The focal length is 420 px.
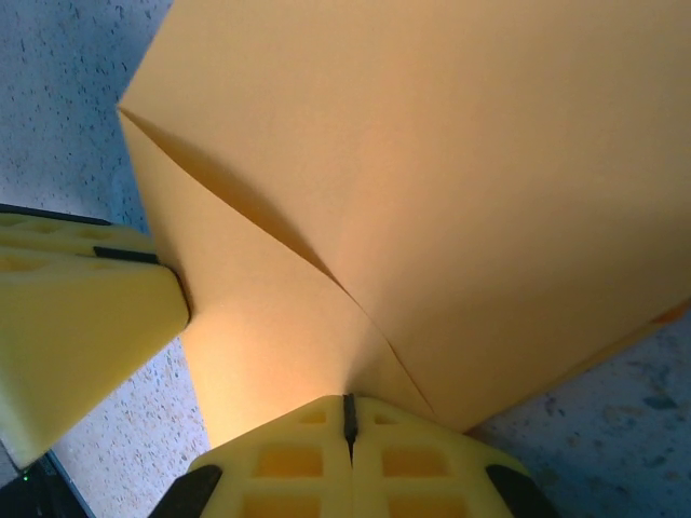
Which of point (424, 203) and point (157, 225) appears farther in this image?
point (157, 225)

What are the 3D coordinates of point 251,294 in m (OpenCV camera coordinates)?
(-0.022, 0.007, 0.096)

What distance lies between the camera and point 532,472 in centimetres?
6.9

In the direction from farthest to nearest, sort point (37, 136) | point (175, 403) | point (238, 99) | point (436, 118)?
point (37, 136)
point (175, 403)
point (238, 99)
point (436, 118)

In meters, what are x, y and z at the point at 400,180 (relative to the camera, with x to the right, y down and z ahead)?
(0.009, -0.014, 0.070)

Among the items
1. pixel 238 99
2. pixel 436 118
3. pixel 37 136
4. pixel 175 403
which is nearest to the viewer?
pixel 436 118

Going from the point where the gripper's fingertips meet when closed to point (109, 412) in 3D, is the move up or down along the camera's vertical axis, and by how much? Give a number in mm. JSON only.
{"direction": "down", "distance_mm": 45}

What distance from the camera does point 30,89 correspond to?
200mm

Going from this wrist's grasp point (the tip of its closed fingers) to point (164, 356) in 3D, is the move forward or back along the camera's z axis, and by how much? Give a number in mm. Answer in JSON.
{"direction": "forward", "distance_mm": 66}

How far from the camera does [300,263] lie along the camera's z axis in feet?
0.286

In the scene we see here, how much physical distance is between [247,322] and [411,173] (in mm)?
53

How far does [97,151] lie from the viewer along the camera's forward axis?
0.162 m

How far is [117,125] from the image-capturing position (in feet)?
0.479

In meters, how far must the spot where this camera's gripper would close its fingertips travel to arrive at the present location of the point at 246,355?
0.030

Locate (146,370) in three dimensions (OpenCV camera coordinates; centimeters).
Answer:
(-8.3, 4.5, 17.4)

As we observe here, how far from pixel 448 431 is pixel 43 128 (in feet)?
0.743

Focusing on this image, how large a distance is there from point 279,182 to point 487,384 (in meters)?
0.054

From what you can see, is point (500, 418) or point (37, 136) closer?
point (500, 418)

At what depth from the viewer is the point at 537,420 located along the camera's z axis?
0.220 feet

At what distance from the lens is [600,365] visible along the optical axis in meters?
0.059

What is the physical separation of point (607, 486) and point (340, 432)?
0.135ft

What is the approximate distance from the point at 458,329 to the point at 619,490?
0.032 meters

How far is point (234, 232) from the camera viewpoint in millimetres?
94

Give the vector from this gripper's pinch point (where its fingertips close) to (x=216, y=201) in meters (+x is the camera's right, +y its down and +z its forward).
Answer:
(-0.030, -0.048, 0.001)

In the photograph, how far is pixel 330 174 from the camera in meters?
0.078

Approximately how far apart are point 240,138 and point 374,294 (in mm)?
43

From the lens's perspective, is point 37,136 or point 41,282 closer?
point 41,282
